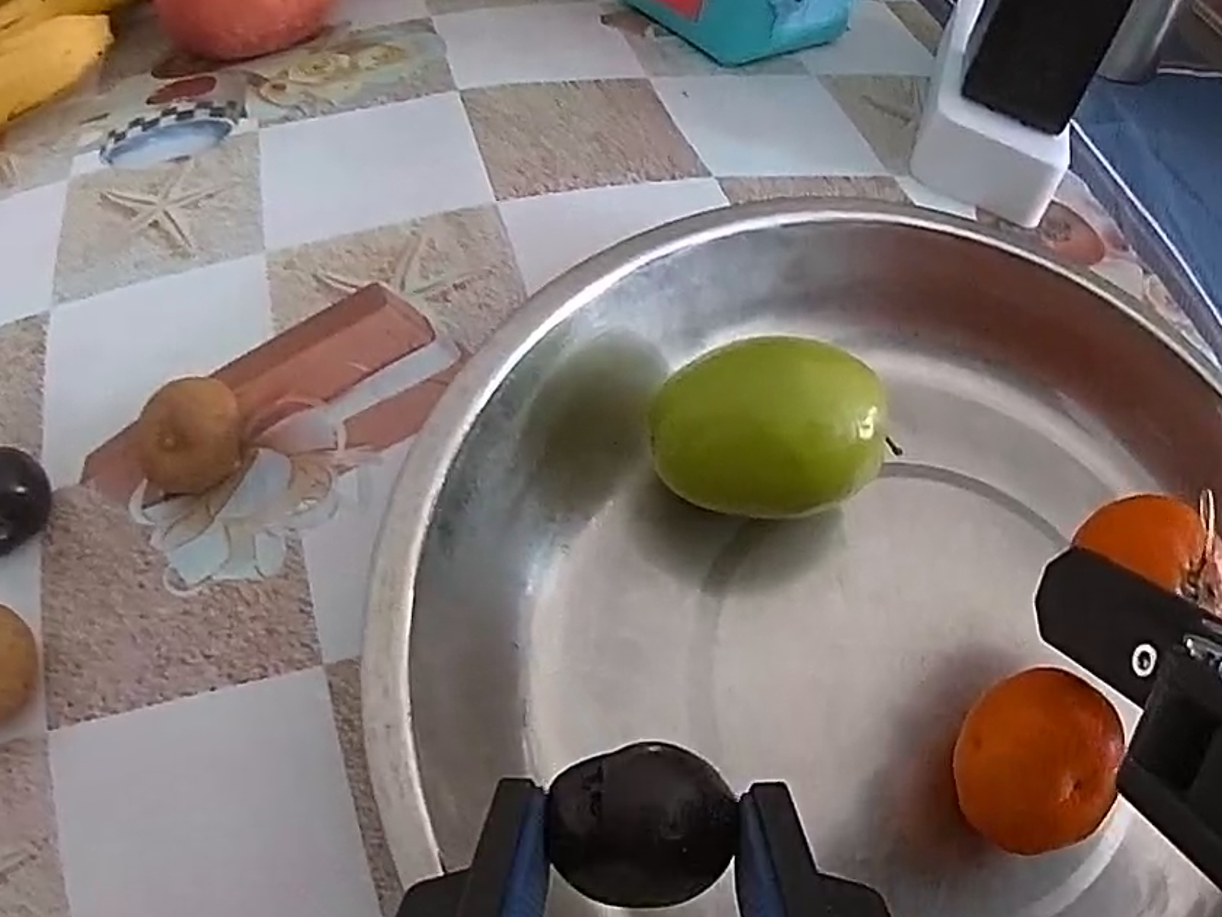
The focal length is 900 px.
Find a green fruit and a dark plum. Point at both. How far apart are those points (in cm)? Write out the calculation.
Green fruit: pixel (765, 428), depth ≈ 17.6 cm
Dark plum: pixel (636, 821), depth ≈ 11.2 cm
Gap in the image plane ≈ 6.6 cm
Depth gap = 17.6 - 11.2 = 6.4 cm
Distance = √(gap in the image plane² + depth gap²) = √(6.6² + 6.4²) = 9.2 cm
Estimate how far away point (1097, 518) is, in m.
0.160
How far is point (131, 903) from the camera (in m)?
0.150
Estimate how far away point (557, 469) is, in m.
0.190
